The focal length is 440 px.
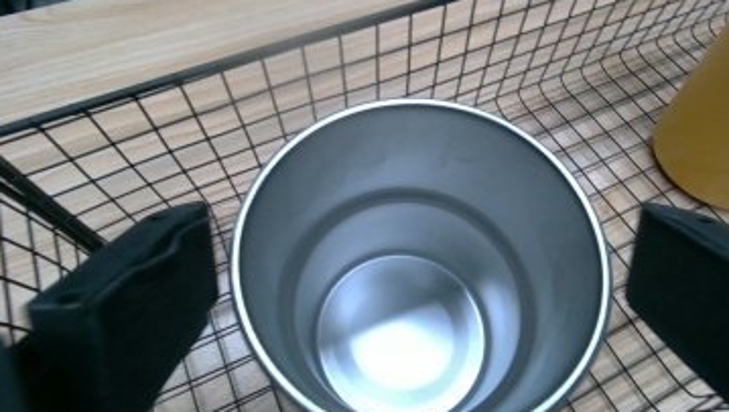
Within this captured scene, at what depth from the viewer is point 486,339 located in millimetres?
153

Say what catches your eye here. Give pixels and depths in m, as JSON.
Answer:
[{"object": "steel cup", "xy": [419, 270], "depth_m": 0.172}]

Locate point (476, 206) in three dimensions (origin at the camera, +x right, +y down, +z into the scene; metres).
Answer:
(0.035, 0.000, 0.135)

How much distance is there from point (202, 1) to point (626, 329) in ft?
0.90

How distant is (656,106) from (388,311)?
17.3 cm

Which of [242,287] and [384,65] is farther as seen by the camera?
[384,65]

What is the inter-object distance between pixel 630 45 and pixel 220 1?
0.24 meters

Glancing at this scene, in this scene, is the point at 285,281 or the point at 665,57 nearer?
the point at 285,281

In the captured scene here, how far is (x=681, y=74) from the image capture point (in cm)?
22.7

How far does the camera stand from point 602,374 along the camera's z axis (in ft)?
0.52

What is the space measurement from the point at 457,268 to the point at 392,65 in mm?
121

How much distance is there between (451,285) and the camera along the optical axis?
0.549ft

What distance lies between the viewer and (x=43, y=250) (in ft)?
0.60

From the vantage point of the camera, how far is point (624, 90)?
0.22 metres

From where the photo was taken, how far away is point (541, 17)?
0.25 meters

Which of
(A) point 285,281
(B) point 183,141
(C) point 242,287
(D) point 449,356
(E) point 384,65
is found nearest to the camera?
(C) point 242,287

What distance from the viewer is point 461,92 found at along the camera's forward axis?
0.22m

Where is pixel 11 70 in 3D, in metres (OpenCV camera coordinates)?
(-0.186, -0.072, 0.233)
